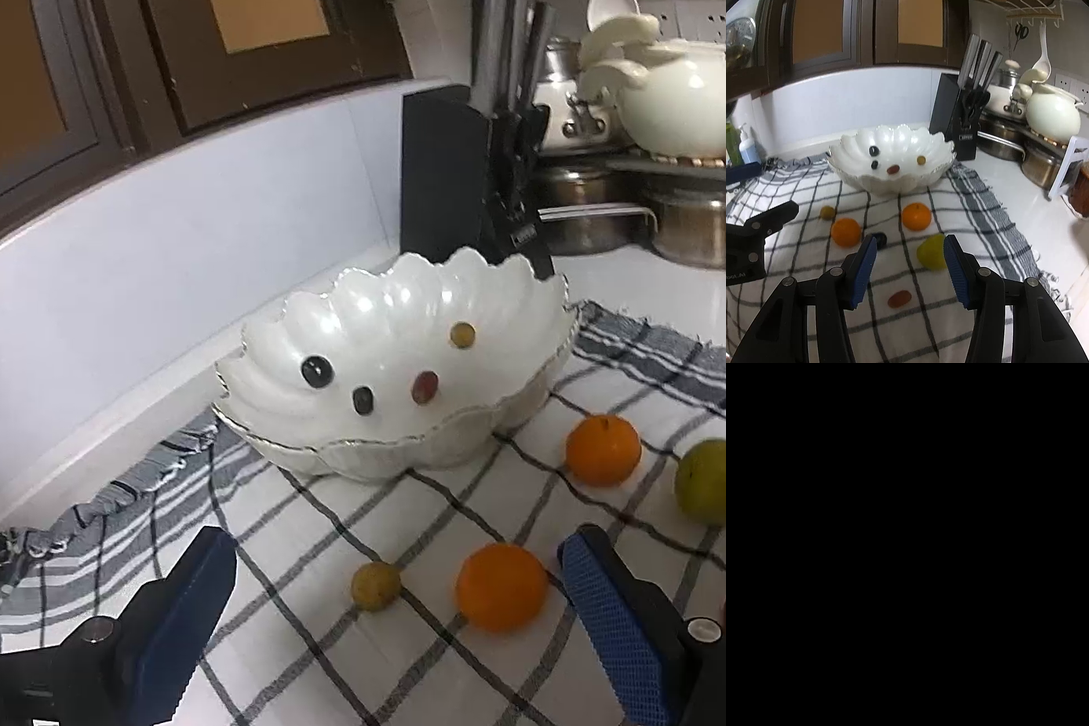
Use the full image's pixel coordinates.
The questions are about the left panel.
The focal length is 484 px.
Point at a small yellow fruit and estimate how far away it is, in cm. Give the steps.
Pixel: (377, 585)
Opposite edges: (350, 587), (402, 587)
Size in the image = 402 - 350 = 52 px
Real size ≈ 2.8 cm
Distance = focal length * real size / size in the image = 484 * 2.8 / 52 = 26.1 cm
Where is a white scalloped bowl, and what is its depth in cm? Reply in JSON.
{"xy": [506, 372], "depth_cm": 37.5}
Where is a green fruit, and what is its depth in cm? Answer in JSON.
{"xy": [714, 479], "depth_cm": 20.9}
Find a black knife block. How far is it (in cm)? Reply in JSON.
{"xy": [467, 176], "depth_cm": 41.0}
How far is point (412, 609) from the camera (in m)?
0.243
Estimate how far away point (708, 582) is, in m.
0.201
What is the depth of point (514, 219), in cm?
44.8
